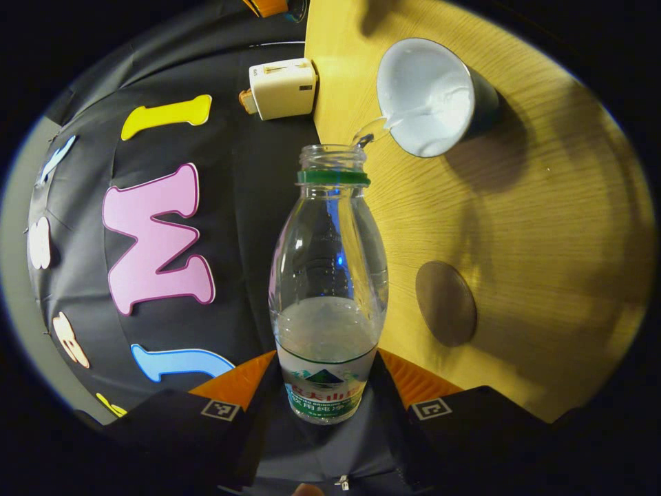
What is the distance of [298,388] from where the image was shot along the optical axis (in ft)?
0.355

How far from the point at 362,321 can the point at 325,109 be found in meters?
0.532

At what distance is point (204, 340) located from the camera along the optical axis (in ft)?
1.379

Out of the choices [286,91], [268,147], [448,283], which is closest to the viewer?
[448,283]

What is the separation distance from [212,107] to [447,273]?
736 millimetres

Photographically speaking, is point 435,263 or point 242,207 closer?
point 435,263

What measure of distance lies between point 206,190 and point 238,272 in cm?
23.5

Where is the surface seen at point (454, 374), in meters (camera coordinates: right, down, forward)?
(0.124, 0.142, 0.162)

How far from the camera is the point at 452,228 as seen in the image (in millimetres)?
147

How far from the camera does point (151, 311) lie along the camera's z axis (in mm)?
386

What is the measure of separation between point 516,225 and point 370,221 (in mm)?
82

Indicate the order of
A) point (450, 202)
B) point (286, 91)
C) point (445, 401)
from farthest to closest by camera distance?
point (286, 91)
point (450, 202)
point (445, 401)

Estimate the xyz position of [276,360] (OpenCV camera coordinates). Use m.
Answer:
(-0.035, 0.083, 0.126)

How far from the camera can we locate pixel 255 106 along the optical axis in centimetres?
45.5

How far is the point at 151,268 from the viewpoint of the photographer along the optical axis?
1.303 ft

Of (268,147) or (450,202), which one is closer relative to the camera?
(450,202)

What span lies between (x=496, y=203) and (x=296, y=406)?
19.8cm

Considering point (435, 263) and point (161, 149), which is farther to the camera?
point (161, 149)

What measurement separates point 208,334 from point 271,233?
1.023 ft

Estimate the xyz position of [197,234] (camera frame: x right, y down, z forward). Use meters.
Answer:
(-0.300, -0.036, 0.440)

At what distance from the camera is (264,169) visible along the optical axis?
0.508 metres

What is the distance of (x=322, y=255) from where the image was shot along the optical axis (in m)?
0.089

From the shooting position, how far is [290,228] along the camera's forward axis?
0.312 feet
